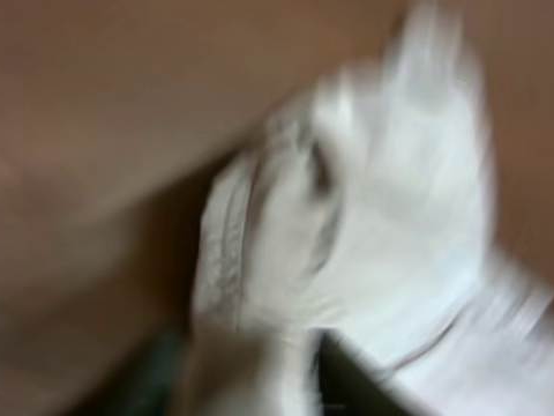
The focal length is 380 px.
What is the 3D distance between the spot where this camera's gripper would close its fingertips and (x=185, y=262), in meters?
0.20

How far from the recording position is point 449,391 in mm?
360

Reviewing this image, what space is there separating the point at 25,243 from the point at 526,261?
20.66 inches

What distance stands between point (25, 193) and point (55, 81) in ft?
0.28

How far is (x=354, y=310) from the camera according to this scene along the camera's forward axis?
312 mm

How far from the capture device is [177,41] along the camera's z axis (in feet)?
1.02

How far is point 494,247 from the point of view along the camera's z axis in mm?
439

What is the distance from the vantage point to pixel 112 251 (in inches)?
10.16

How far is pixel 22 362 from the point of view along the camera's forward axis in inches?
8.70

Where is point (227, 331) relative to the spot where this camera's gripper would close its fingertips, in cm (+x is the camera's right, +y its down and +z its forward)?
(-2.7, 5.6, 17.8)

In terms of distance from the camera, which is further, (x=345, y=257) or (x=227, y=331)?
(x=345, y=257)

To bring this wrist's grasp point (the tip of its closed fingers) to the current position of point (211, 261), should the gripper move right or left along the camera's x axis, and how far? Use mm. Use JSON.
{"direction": "left", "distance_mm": 40}

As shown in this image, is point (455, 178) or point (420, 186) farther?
point (455, 178)

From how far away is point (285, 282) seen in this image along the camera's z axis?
11.41 inches

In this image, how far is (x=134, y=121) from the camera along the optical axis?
0.28 meters

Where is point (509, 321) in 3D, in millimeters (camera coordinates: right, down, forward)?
(238, 117, 402)

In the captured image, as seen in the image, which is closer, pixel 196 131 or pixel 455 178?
pixel 196 131

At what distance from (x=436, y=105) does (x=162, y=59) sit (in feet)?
0.90

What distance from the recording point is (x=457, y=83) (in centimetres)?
41.9

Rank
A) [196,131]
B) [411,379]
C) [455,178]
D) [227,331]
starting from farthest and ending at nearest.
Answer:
[455,178]
[411,379]
[196,131]
[227,331]

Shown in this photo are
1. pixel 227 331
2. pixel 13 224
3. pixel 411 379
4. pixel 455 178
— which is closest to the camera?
pixel 13 224

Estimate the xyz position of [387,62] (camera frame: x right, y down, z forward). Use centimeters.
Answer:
(11.1, -14.7, 39.1)

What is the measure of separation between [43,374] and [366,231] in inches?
10.33

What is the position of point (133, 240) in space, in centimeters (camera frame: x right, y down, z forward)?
(-10.5, 2.4, 26.6)

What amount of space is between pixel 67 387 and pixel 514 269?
1.526 feet

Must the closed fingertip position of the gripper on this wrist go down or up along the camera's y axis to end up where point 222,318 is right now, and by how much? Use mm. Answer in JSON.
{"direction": "down", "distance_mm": 47}

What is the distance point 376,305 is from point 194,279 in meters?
0.15
